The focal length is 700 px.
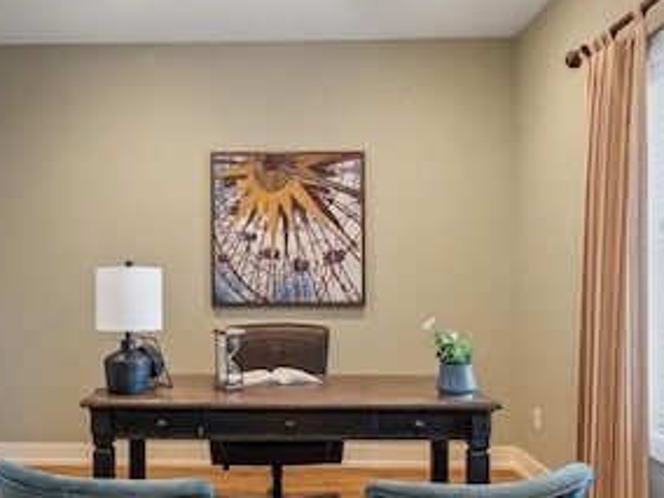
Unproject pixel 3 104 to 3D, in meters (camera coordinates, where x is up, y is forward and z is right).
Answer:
(0.93, 4.38, -2.13)

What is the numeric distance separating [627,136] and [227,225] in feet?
7.87

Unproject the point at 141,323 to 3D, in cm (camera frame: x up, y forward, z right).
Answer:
(-29, 260, -73)

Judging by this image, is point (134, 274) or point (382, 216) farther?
point (382, 216)

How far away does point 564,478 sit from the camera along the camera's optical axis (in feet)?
5.68

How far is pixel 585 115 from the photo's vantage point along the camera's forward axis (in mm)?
3424

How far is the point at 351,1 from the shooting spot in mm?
3912

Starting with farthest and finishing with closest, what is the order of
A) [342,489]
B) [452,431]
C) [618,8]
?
[342,489] > [618,8] > [452,431]

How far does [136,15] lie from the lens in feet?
13.0

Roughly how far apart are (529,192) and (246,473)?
240 centimetres

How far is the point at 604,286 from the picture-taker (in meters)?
3.00

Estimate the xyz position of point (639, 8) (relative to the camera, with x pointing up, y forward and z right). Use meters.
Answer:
(0.91, 2.85, 1.16)

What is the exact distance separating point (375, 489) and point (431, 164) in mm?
3175

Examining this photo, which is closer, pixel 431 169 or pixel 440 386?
pixel 440 386

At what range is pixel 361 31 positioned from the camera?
14.4 feet

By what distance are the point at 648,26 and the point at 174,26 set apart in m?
2.56

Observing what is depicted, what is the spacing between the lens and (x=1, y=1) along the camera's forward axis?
12.1 ft

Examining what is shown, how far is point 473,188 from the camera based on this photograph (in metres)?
4.59

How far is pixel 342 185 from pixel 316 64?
31.4 inches

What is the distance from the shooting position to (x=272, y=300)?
4416 millimetres

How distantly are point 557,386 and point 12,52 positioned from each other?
3876 millimetres

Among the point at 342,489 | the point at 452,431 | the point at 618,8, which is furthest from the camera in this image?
the point at 342,489

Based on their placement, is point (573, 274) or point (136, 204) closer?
point (573, 274)
